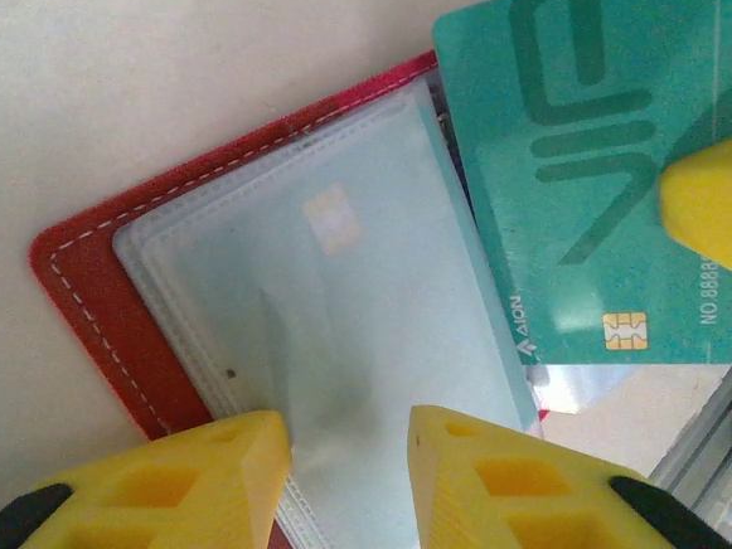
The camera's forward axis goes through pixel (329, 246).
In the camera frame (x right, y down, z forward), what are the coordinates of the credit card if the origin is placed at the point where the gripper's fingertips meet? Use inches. (1.8, -2.0, -0.1)
